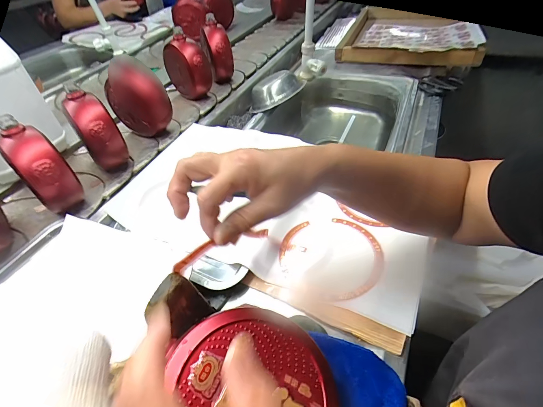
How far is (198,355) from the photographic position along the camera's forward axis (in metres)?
0.216

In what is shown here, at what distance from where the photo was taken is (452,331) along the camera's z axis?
0.732 m

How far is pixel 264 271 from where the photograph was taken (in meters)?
0.406

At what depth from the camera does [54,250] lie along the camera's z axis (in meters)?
0.405

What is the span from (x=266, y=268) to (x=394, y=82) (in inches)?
27.69

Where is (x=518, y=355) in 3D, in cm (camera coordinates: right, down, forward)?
(15.8, 9.8, 18.8)

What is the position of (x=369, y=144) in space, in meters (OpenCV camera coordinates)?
(0.269, -0.163, 0.806)

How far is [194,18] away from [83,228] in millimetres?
1021

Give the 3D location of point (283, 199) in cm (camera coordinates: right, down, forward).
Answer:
(0.9, -0.3, 23.6)

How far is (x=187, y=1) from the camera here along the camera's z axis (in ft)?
3.647

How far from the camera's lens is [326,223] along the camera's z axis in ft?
1.515

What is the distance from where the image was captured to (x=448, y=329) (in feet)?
2.414

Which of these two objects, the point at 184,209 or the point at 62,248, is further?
the point at 62,248

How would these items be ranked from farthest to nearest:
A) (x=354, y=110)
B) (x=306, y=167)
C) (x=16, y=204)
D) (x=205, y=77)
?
(x=354, y=110), (x=205, y=77), (x=16, y=204), (x=306, y=167)

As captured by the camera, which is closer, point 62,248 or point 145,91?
point 62,248

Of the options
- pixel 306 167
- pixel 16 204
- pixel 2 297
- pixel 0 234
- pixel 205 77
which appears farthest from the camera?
pixel 205 77

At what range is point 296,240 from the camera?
44.2 cm

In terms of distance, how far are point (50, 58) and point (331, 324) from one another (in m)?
1.509

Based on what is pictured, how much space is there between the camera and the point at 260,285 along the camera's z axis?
0.399m

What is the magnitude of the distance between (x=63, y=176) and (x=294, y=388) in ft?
1.479

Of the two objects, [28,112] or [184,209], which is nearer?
[184,209]

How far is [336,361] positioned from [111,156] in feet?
1.666

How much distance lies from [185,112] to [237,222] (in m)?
0.596
